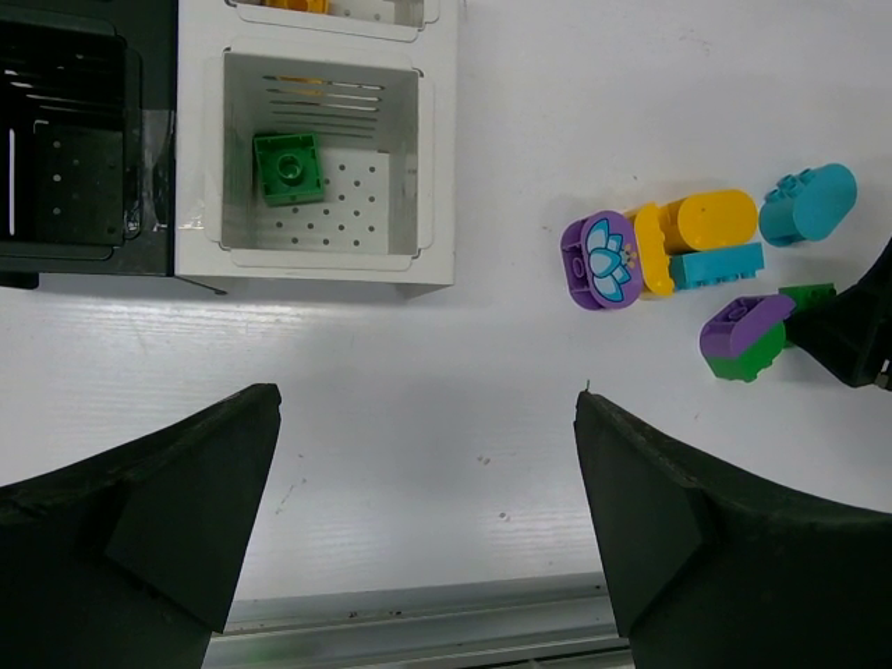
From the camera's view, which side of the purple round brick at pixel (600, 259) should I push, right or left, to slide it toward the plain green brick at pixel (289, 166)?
Right
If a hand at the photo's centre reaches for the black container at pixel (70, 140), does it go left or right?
Left
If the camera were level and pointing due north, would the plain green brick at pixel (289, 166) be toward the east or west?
West
